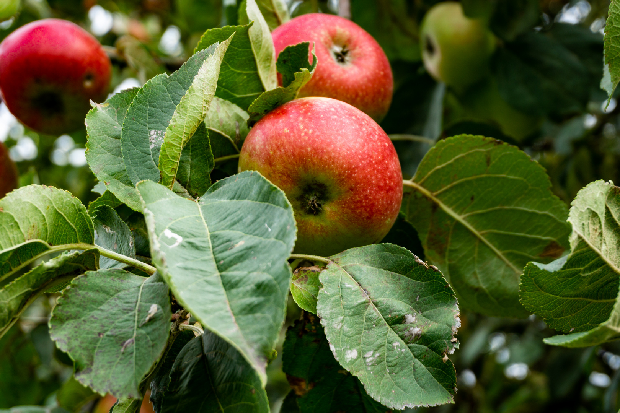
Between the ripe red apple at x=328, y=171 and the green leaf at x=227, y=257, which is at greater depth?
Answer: ripe red apple
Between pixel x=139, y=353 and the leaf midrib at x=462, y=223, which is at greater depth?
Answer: leaf midrib at x=462, y=223
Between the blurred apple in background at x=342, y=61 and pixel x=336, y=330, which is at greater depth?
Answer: blurred apple in background at x=342, y=61
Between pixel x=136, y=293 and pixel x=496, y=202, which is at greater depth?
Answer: pixel x=496, y=202
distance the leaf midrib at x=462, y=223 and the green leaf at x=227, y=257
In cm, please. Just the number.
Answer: 17.7
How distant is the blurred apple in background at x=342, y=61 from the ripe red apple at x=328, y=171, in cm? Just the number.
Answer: 9.7
